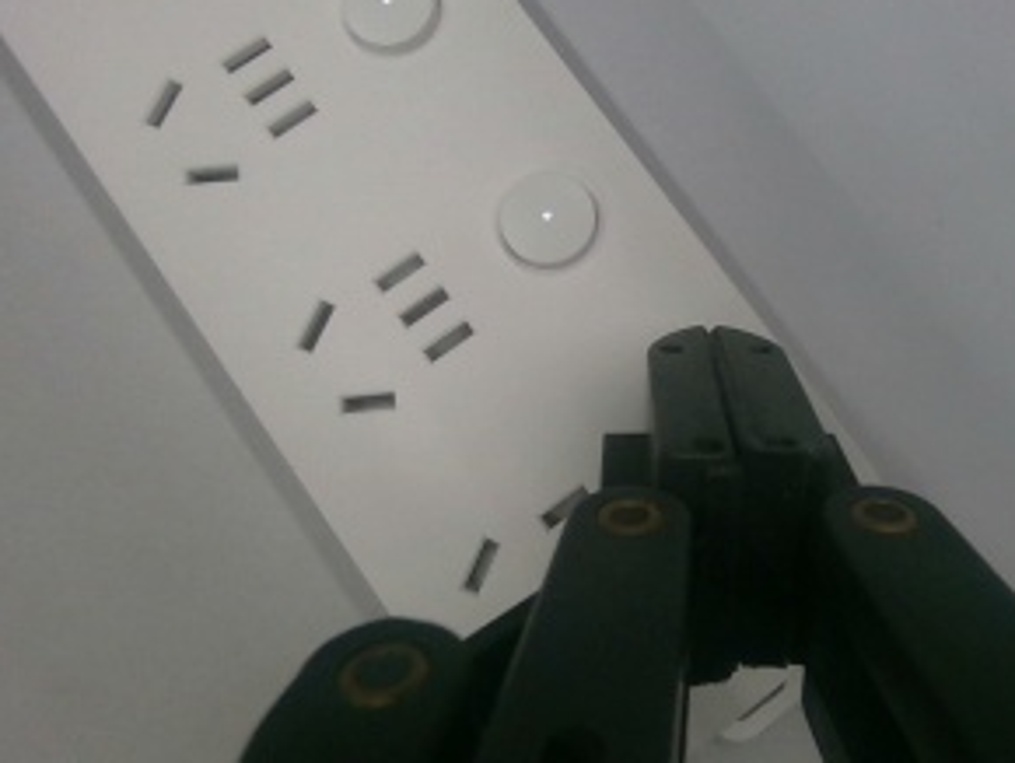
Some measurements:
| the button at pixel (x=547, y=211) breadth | 0.5 in. |
